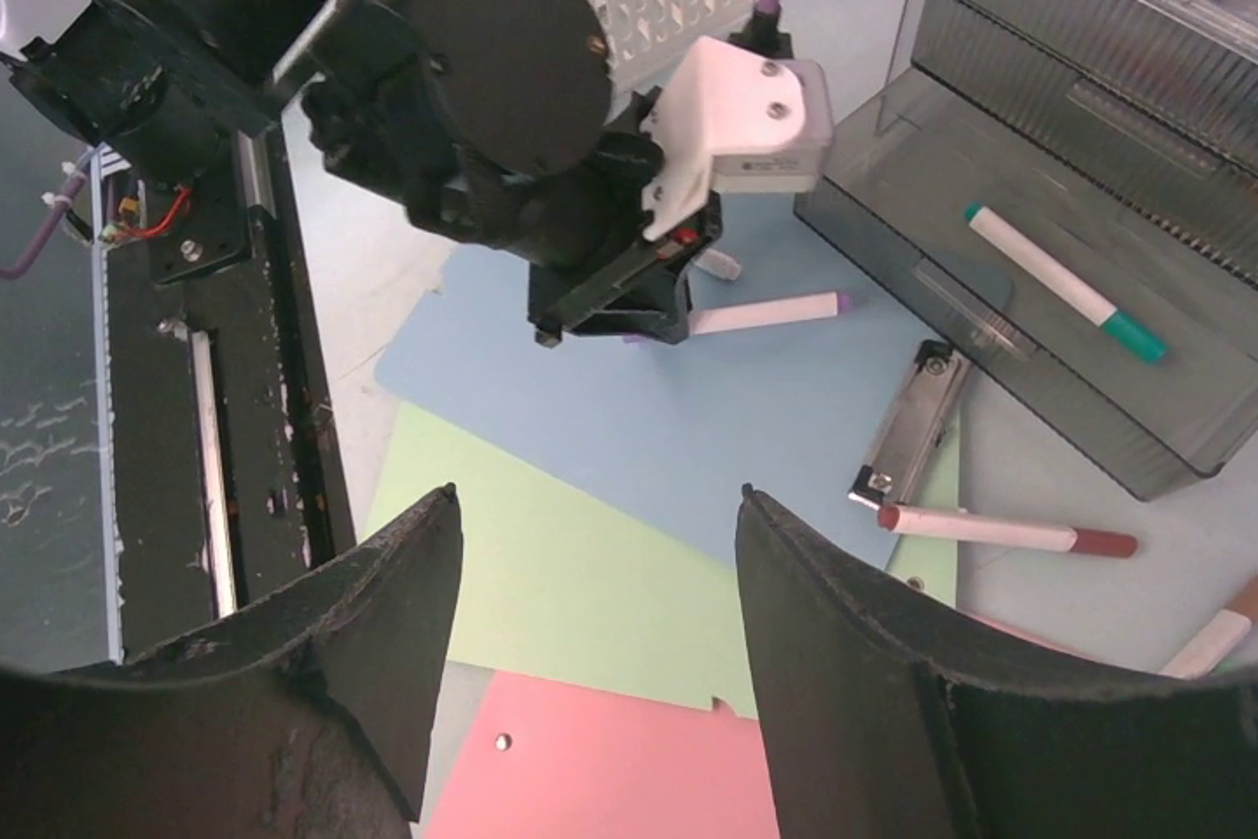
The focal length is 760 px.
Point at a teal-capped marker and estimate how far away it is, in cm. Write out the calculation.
Pixel: (1064, 284)
Endpoints: (966, 209), (1161, 357)
Span in the image = sqrt((1161 - 966)^2 + (357 - 209)^2) = 245 px
Actual span ≈ 12.3 cm
Depth = focal length * actual span / span in the image = 760 * 12.3 / 245 = 38.2 cm
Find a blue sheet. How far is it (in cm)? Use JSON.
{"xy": [657, 423], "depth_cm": 41.4}
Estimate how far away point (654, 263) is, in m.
0.306
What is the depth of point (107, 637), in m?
0.430
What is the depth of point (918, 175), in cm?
43.7
